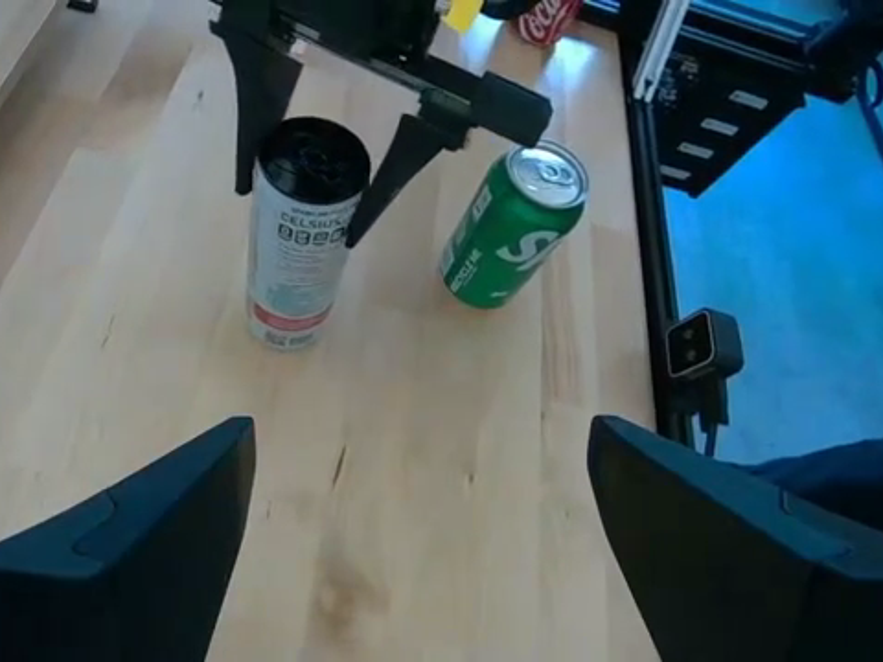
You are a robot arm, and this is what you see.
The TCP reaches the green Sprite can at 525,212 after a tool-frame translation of 3.5 inches to the right, 0.2 inches up and 10.5 inches forward.
